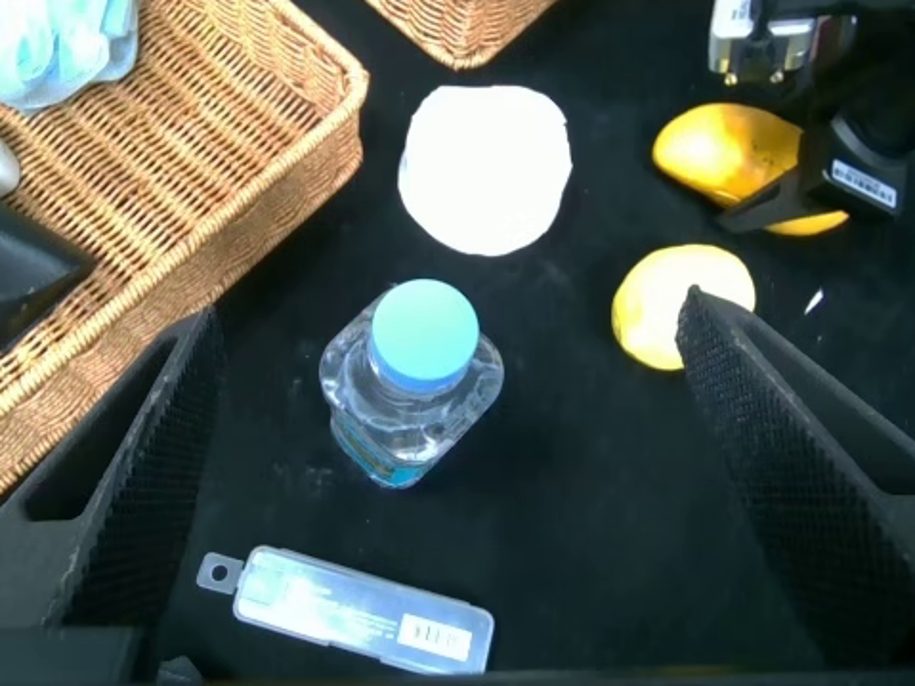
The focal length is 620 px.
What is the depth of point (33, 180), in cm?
34.2
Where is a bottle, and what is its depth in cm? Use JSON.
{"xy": [409, 364], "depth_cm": 17.6}
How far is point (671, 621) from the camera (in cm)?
31.2
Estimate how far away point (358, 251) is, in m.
0.364
